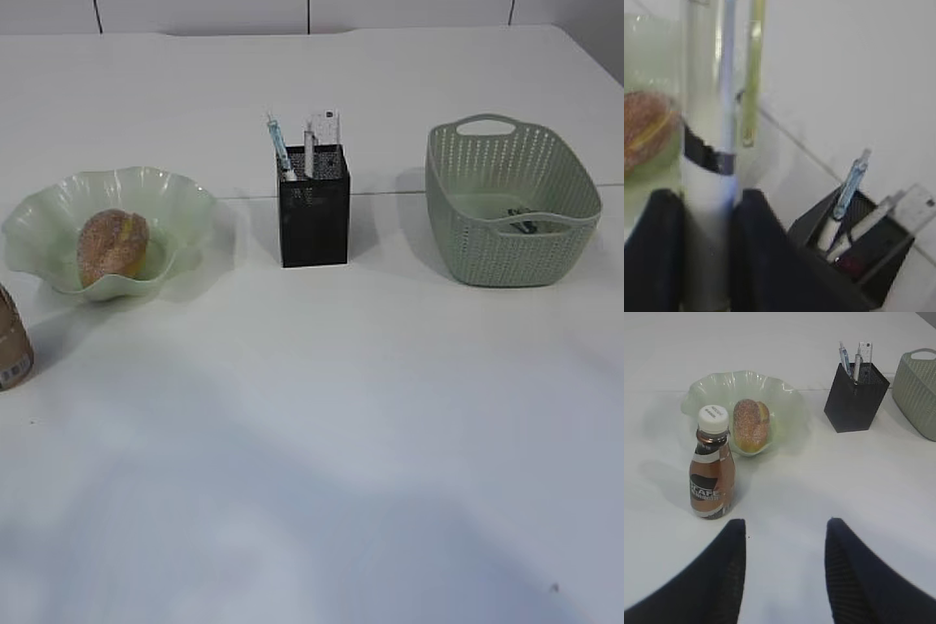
Q: For the spot at pixel (850, 15) and the spot at pixel (711, 166), which is farther from the camera?
A: The spot at pixel (850, 15)
Q: If you stretched a string from the spot at pixel (877, 8) straight to the spot at pixel (858, 236), how long would it be? Roughly is fine.
A: 363 mm
Q: Determine whether the spot at pixel (856, 17) is positioned at a distance of less than 1300 mm from the camera. (yes/no)
A: Yes
Q: I'm trying to figure out how much farther back the spot at pixel (877, 8) is than the spot at pixel (858, 236). Any idea? Roughly is fine.
A: 246 mm
Q: Work out whether the spot at pixel (646, 296) or the spot at pixel (728, 128) is the more distant one.
A: The spot at pixel (728, 128)
Q: Length of the straight line joining the spot at pixel (850, 15) and the spot at pixel (711, 166)? Roughly is fine.
A: 639 mm
